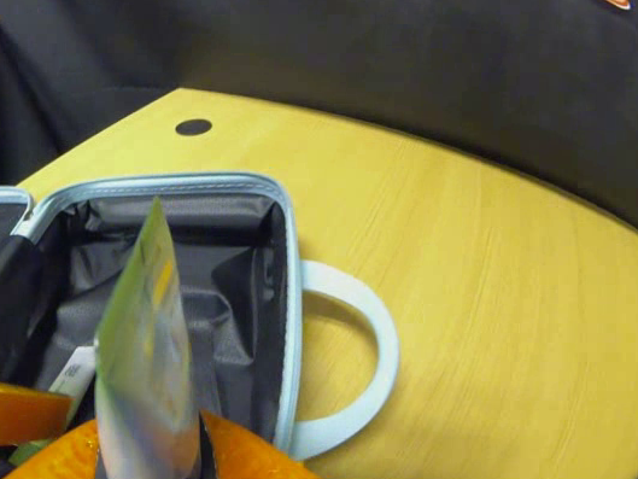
Distance from point x=105, y=116 to the blurred tube at x=142, y=381? Answer: 86.1 cm
Is point x=19, y=332 less than 10 cm out from the lens? Reply YES or NO. Answer: NO
How much more depth does point x=179, y=0 have than the blurred tube at x=142, y=381? Answer: 41.2 cm
Camera-to-point x=450, y=321 range? Answer: 34.9 cm
Is it point x=88, y=315 or point x=69, y=47 that's farther from the camera? Answer: Point x=69, y=47
Guess how far point x=105, y=116 is from the lens. Answer: 73.8 cm
